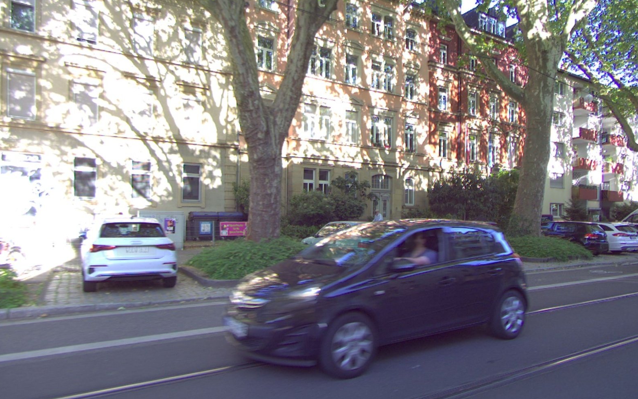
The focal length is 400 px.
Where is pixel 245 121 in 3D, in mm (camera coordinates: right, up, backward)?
(-1728, 1762, -9383)

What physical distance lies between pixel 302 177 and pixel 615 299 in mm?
17401

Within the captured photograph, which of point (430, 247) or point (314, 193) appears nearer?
point (430, 247)

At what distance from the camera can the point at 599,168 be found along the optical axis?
140 ft

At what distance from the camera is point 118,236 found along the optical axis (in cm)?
735

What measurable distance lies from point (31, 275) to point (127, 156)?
11.3 meters

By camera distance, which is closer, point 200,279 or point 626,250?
point 200,279

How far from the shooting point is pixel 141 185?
19.2 meters

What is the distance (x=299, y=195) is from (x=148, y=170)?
7574mm

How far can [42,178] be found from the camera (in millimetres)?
16943

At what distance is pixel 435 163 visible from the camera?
29.9 metres

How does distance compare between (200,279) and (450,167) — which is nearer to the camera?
(200,279)

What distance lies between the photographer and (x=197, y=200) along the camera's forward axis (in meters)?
20.5

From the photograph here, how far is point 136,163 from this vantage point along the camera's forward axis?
19.1 metres

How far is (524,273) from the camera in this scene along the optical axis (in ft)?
17.1

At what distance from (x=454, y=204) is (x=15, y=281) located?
80.3 ft

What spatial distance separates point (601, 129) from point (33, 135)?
4904cm

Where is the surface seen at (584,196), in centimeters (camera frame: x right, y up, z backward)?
(2673, 22, -4144)

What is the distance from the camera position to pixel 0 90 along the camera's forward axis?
53.5 ft

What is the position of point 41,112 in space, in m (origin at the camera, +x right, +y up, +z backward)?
(-12.04, 3.64, -17.03)

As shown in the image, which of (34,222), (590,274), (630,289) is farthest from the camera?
(34,222)

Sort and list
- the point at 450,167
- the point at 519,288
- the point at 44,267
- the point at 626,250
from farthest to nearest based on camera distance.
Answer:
the point at 450,167 → the point at 626,250 → the point at 44,267 → the point at 519,288

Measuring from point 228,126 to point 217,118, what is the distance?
0.65 metres
